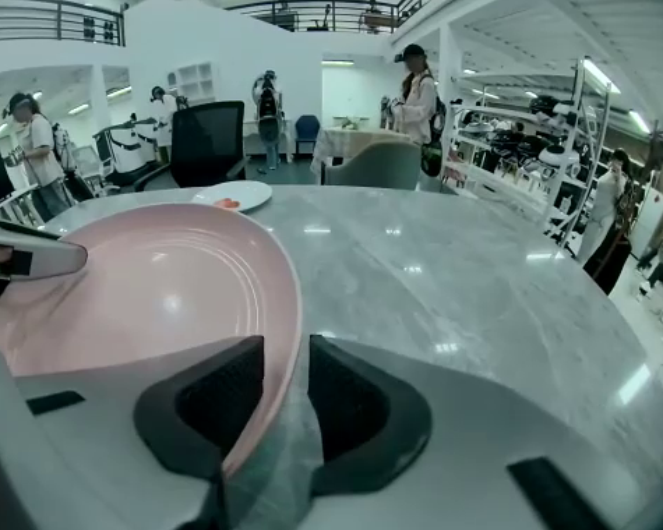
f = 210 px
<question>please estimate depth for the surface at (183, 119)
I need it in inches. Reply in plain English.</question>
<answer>The surface at (183, 119) appears at a camera distance of 34.1 in.</answer>
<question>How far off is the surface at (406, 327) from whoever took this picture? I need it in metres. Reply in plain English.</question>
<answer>Measured from the camera, the surface at (406, 327) is 0.183 m away.</answer>
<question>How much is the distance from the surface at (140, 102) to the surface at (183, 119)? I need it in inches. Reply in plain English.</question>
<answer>In the real scene, the surface at (140, 102) and the surface at (183, 119) are separated by 145.2 in, point to point.</answer>
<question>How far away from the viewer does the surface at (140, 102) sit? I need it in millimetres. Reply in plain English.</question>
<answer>The estimated depth of the surface at (140, 102) from the camera is 2226 mm.</answer>
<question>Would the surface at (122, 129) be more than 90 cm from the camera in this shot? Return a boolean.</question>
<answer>True</answer>
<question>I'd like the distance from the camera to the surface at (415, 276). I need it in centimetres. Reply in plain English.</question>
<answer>The surface at (415, 276) is at a depth of 23.2 cm.</answer>
